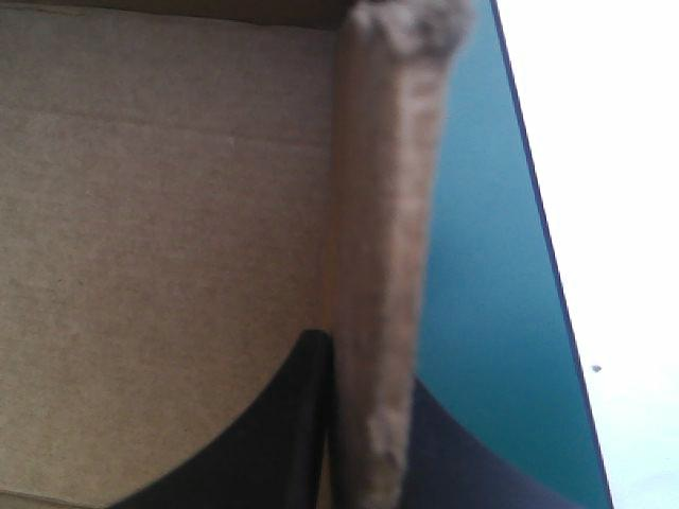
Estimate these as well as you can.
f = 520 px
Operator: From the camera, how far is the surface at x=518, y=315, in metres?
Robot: Its depth is about 0.191 m.
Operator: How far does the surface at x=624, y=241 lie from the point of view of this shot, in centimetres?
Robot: I'd estimate 19.9 cm.
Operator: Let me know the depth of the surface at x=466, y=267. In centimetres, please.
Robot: About 18.9 cm.
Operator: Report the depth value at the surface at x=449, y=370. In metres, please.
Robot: About 0.192 m.
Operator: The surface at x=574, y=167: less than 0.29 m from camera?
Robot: yep
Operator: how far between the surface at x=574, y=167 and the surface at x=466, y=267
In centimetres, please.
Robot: 5.6 cm
